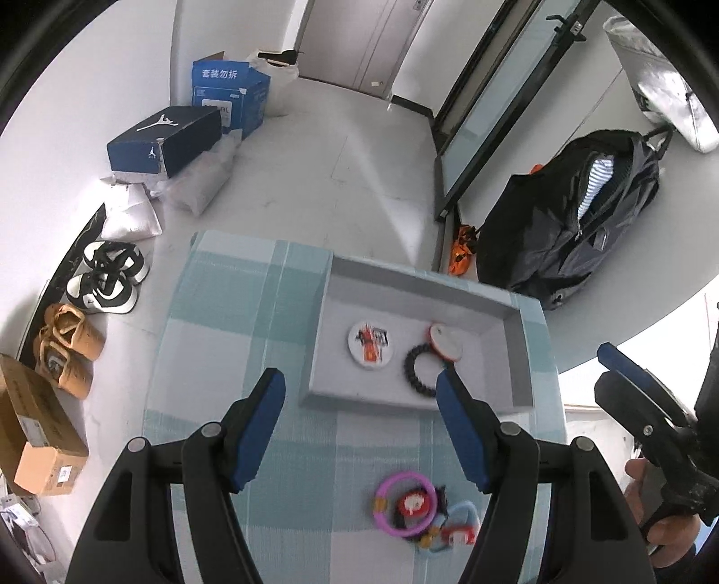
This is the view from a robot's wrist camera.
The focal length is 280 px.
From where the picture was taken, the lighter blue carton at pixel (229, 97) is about 78 centimetres away.
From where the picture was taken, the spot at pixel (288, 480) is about 16 centimetres away.
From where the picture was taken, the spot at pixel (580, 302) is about 42 centimetres away.
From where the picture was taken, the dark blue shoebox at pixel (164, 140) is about 50 centimetres away.
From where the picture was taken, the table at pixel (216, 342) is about 19 centimetres away.
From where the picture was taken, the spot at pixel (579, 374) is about 44 centimetres away.
